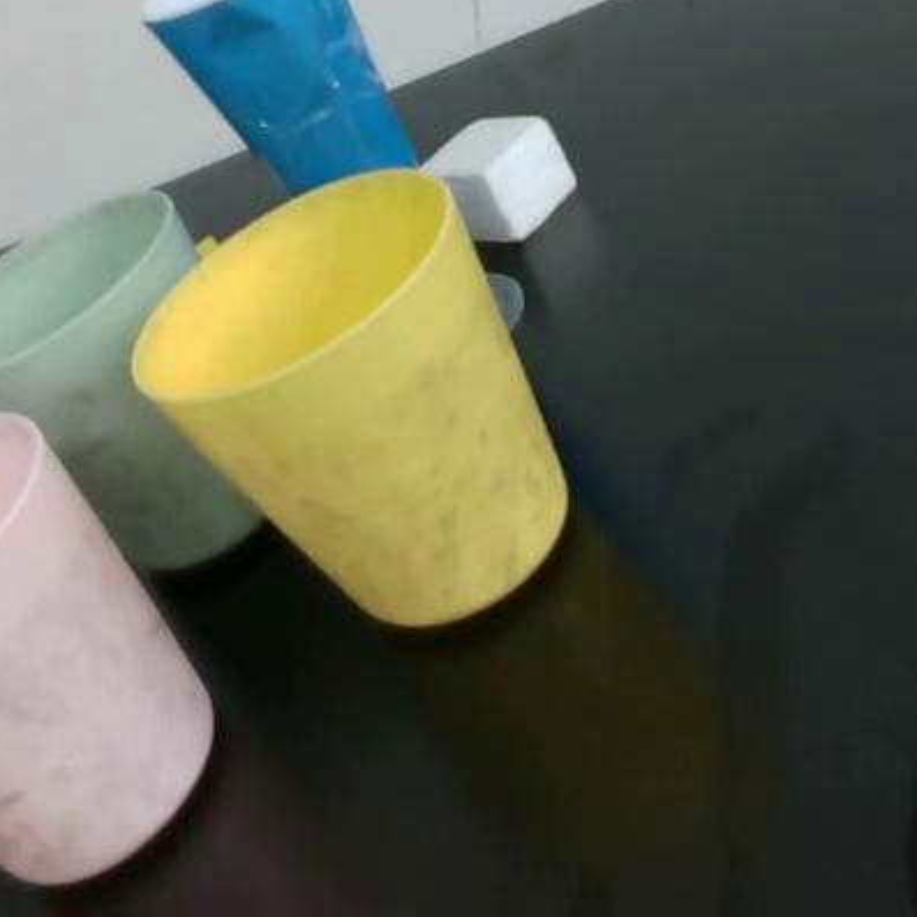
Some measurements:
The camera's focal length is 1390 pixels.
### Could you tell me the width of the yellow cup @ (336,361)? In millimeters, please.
approximately 66mm

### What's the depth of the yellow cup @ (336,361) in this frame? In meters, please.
approximately 0.265m

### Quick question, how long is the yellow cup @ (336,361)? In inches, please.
approximately 4.2in

